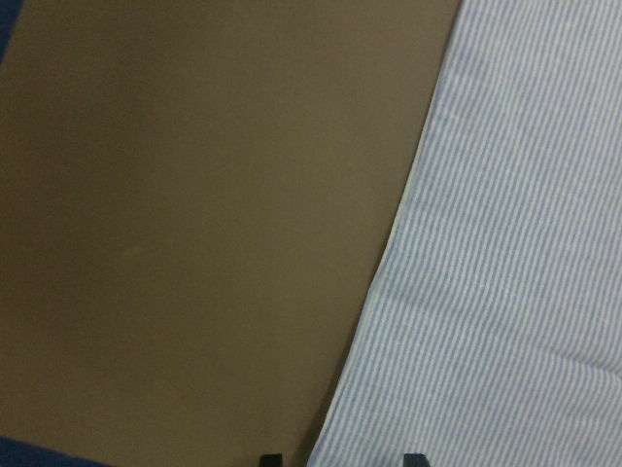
Q: Pixel (x=323, y=265): more than 21 cm from the lens or not?
[a] No
[b] Yes
A: a
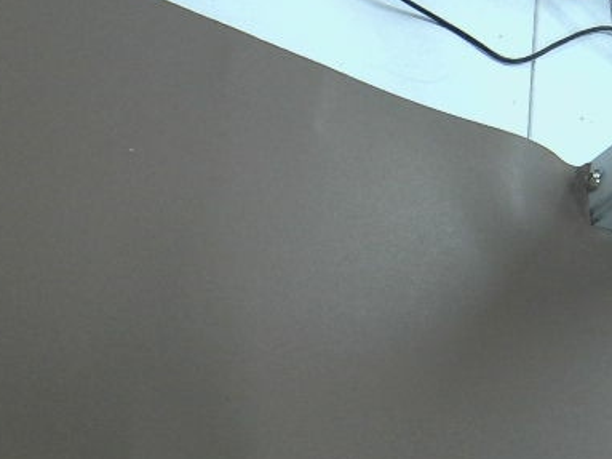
Q: Pixel (x=358, y=331): more than 50 cm from the lens or not?
[a] Yes
[b] No
A: b
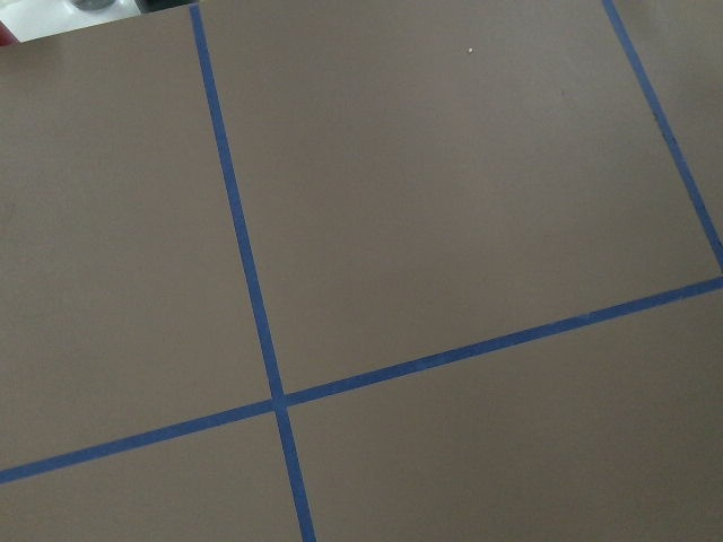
Q: Pixel (x=233, y=434): more than 100 cm from the lens or not?
[a] No
[b] Yes
A: a
